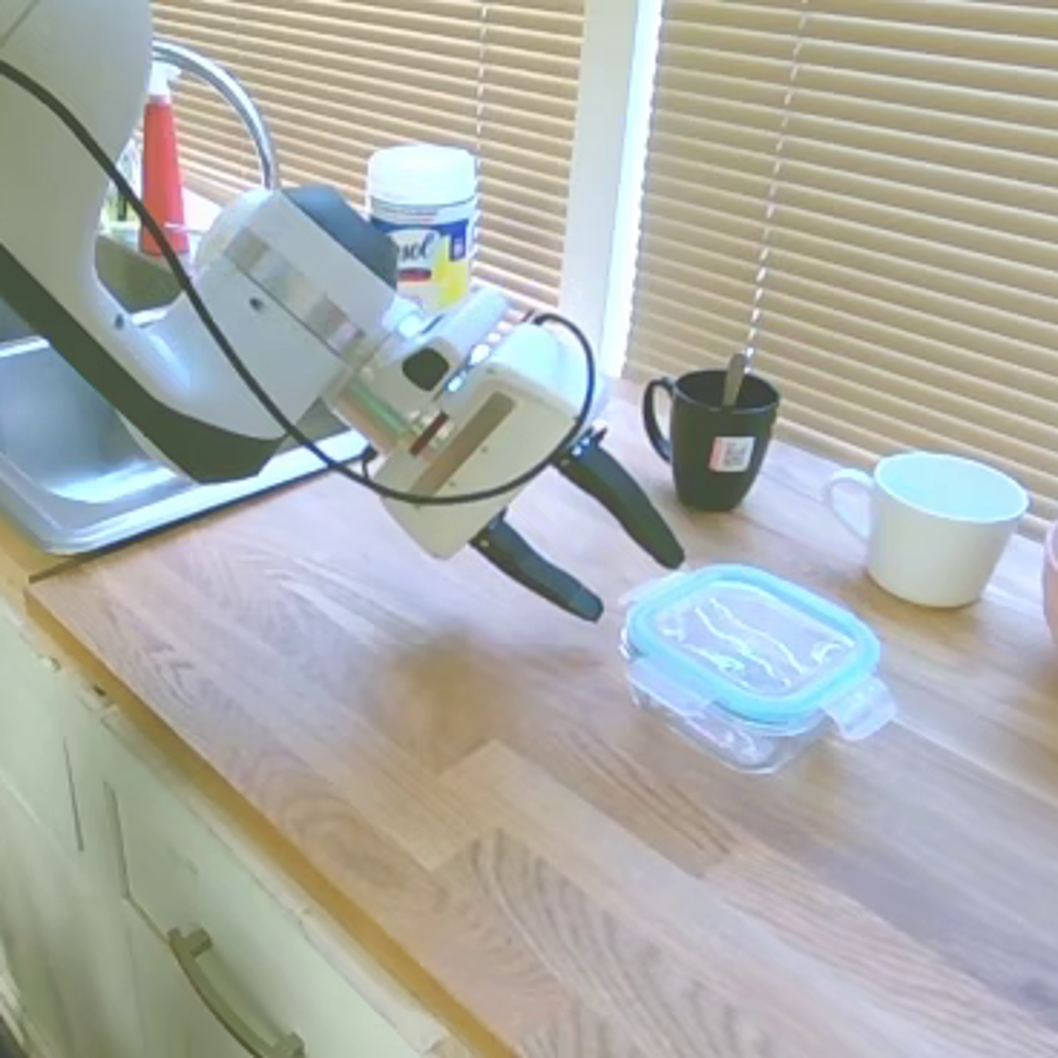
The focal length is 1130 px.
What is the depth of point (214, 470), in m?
0.618
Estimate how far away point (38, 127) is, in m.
0.441
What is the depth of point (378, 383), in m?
0.688
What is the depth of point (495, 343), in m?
0.654
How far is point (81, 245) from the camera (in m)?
0.499
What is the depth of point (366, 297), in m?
0.613
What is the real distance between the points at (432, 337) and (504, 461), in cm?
9.3
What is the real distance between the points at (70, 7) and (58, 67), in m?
0.022
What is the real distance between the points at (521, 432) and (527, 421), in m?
0.011
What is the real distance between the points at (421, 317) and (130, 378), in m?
0.213
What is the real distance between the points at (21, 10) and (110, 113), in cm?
5.9
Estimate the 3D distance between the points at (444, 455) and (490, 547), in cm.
8.0
